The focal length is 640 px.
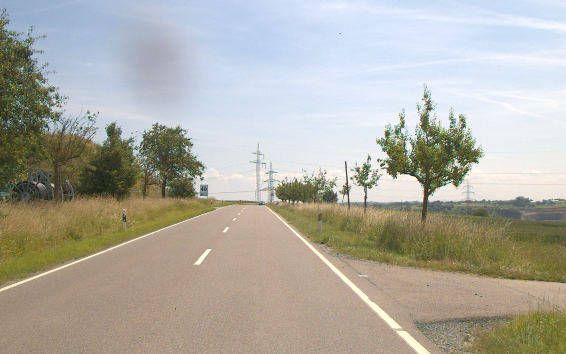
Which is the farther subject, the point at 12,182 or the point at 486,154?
the point at 486,154

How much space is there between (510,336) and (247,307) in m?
3.47

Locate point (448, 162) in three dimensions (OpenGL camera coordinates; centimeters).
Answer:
(593, 51, -2293)

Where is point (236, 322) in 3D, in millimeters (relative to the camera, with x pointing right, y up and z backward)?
(-567, -1694, -7732)

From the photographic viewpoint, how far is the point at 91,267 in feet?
46.5

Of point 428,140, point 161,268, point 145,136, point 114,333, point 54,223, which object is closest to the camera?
point 114,333

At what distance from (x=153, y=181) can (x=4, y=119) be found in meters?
34.3

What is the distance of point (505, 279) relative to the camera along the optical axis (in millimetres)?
13749

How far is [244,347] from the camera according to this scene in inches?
256

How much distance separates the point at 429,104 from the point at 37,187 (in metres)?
18.6

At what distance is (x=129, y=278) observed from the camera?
1175 cm

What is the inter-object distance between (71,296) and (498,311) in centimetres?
640

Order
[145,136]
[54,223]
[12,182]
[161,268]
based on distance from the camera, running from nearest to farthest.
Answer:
[161,268] → [12,182] → [54,223] → [145,136]

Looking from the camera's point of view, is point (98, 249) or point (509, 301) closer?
point (509, 301)

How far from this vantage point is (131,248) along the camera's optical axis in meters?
19.0

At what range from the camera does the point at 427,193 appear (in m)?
21.1

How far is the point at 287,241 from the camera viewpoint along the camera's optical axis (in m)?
21.3

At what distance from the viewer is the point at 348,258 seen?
16.6 m

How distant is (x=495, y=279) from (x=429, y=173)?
724 cm

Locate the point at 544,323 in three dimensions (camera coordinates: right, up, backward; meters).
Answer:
(3.14, -1.67, -7.65)

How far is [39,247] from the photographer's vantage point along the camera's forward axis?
59.7 feet

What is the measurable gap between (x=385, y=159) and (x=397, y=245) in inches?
132
